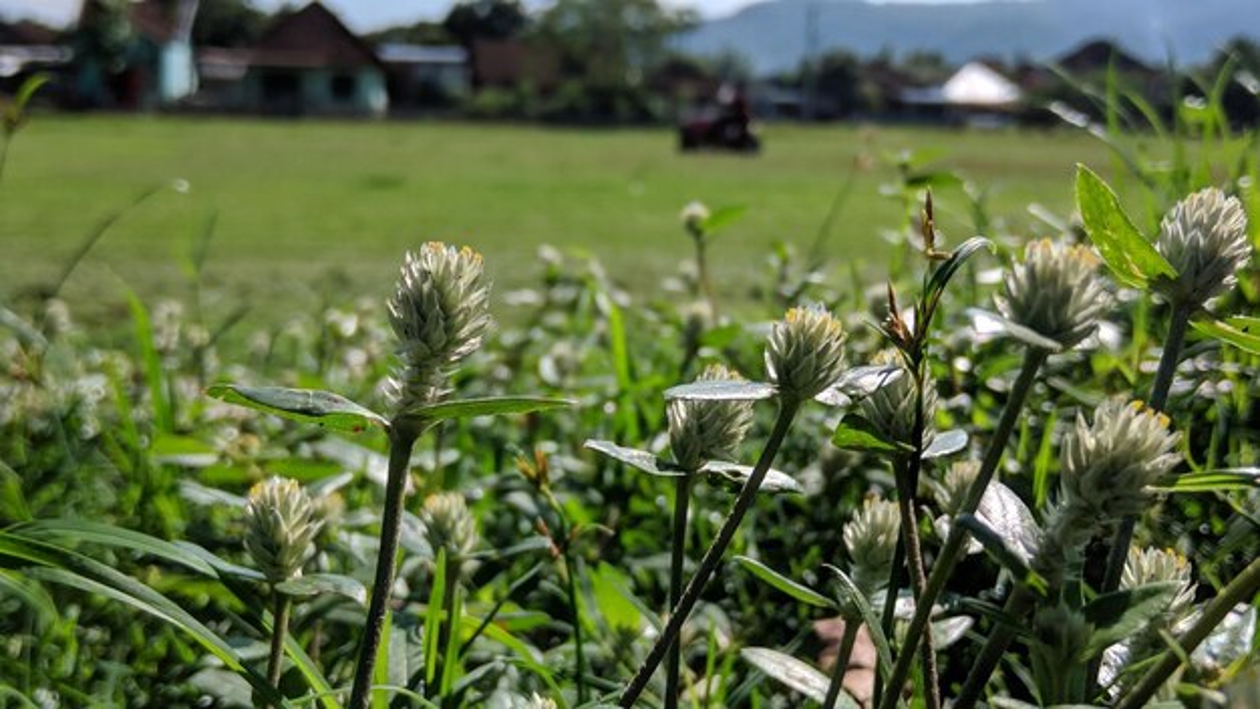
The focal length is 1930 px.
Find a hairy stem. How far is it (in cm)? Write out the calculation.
Position in the image: (278, 635)
Opposite edges: (272, 685), (282, 593)
Size in the image = √((282 - 272)² + (685 - 593)²) = 93 px
Physical size ≈ 2.0 cm
Depth = focal length · physical size / size in the image = 1930 · 2.0 / 93 = 41.5 cm
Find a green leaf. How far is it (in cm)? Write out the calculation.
Position in the image: (302, 405)
Opposite edges: (206, 389), (387, 421)
Size in the image = √((387 - 206)² + (421 - 389)²) = 184 px
Physical size ≈ 3.5 cm
Depth = focal length · physical size / size in the image = 1930 · 3.5 / 184 = 36.7 cm
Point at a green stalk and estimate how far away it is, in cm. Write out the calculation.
Position in the image: (1158, 405)
Opposite edges: (1089, 683), (1182, 305)
Size in the image = √((1182 - 1089)² + (683 - 305)²) = 389 px
Physical size ≈ 7.4 cm
Depth = focal length · physical size / size in the image = 1930 · 7.4 / 389 = 36.7 cm
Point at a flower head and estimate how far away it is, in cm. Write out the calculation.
Position in the image: (435, 319)
Opposite edges: (403, 409), (453, 248)
Size in the image = √((453 - 403)² + (409 - 248)²) = 169 px
Physical size ≈ 3.2 cm
Depth = focal length · physical size / size in the image = 1930 · 3.2 / 169 = 36.5 cm
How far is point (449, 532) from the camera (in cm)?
48.0
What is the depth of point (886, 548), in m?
0.418
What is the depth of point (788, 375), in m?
0.364
